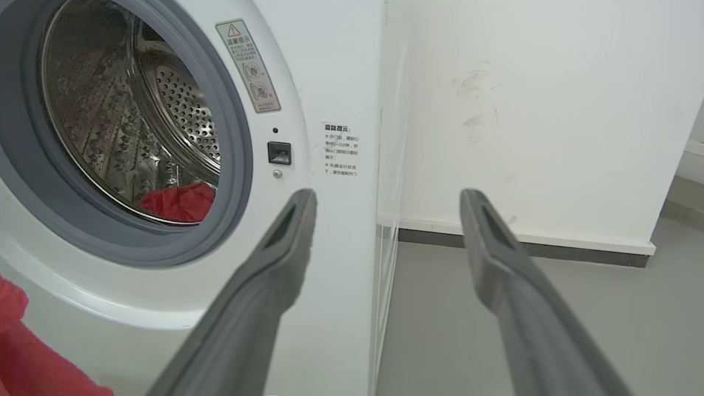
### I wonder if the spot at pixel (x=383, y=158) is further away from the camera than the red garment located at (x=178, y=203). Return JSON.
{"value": false}

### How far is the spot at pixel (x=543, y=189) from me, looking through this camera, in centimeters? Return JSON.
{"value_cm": 90.5}

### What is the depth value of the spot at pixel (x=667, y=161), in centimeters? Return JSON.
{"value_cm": 80.9}

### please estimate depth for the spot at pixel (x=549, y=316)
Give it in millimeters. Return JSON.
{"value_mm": 68}

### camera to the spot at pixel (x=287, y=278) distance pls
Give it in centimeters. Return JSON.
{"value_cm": 8.8}

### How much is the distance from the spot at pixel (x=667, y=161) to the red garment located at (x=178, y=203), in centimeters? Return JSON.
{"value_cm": 108.0}

